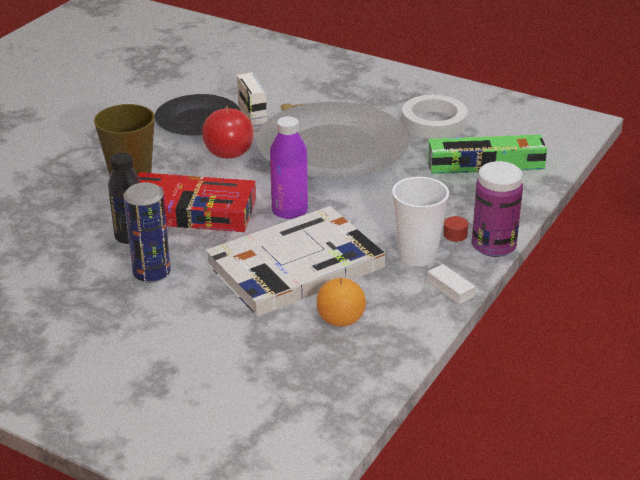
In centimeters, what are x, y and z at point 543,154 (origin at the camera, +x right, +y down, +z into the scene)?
(34.8, -13.3, 186.4)

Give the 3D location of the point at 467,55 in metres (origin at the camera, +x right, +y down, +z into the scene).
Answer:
(0.516, -0.646, 4.192)

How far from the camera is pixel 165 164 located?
1901 mm

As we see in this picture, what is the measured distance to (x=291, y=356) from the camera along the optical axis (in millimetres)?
1514

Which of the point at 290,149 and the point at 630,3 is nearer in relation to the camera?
the point at 290,149

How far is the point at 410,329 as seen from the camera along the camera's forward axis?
1.557m

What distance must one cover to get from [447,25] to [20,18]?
1.587 meters

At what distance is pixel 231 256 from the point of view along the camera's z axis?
1.651 metres

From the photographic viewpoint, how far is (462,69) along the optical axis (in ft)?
13.462

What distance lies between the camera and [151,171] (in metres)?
1.870

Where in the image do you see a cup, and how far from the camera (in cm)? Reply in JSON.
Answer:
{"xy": [127, 141], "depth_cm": 179.0}

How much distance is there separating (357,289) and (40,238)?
496 millimetres

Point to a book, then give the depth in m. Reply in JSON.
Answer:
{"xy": [294, 259], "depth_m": 1.645}

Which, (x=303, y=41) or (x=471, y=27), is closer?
(x=303, y=41)

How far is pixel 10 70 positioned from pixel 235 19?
7.694 feet

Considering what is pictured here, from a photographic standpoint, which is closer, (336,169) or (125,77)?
(336,169)

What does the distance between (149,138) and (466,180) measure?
49.1cm

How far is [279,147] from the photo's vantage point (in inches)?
67.43

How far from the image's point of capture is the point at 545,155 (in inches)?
73.45
